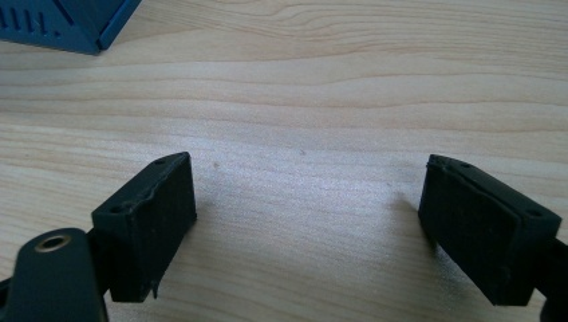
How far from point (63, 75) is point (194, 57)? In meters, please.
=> 0.058 m
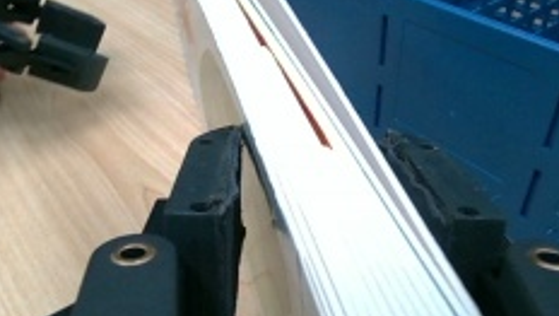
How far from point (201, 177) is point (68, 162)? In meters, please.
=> 0.222 m
